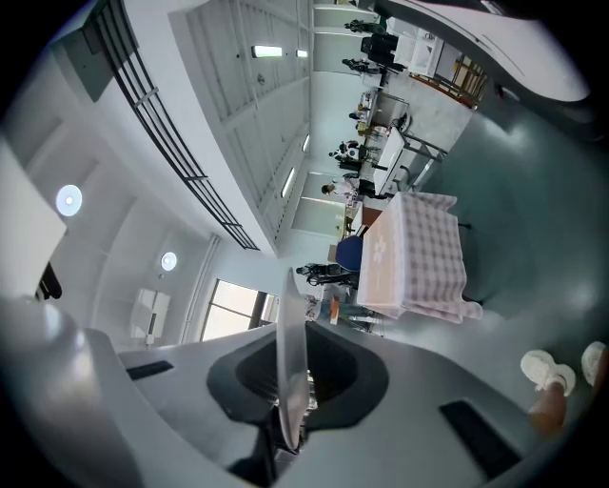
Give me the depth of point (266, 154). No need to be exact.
~265 centimetres
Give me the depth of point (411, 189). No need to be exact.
~138 centimetres
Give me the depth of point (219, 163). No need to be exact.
~151 centimetres
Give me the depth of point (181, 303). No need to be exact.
~371 centimetres
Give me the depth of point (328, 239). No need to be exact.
~483 centimetres
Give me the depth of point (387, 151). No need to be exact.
~126 centimetres
